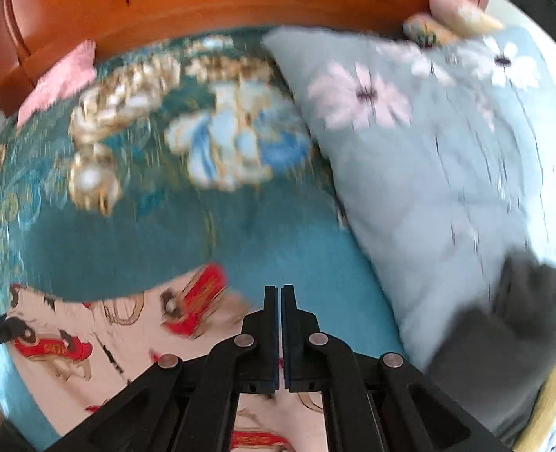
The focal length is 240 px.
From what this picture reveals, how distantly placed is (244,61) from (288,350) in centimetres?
40.1

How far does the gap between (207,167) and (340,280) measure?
0.570 feet

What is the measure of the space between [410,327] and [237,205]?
0.202 m

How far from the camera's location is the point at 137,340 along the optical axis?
172mm

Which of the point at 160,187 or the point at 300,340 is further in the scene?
the point at 160,187

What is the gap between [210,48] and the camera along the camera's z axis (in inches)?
13.13

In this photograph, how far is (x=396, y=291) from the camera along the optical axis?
0.656ft

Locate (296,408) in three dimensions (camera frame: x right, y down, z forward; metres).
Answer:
(0.017, 0.162, 0.171)

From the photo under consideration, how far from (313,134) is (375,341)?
0.228 meters

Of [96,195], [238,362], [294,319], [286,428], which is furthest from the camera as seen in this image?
[96,195]

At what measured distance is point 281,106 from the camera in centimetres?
28.9

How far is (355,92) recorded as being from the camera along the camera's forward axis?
22.6 centimetres

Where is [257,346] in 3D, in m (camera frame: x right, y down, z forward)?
(-0.007, 0.041, 0.075)

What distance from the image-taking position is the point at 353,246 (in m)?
0.227

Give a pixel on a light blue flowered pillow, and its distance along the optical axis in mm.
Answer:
(433,164), 201 mm

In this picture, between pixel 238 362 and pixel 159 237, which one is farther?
pixel 159 237

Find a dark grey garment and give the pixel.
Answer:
(511,337)

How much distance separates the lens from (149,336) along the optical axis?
0.175m

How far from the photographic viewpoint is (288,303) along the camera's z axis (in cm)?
10.2
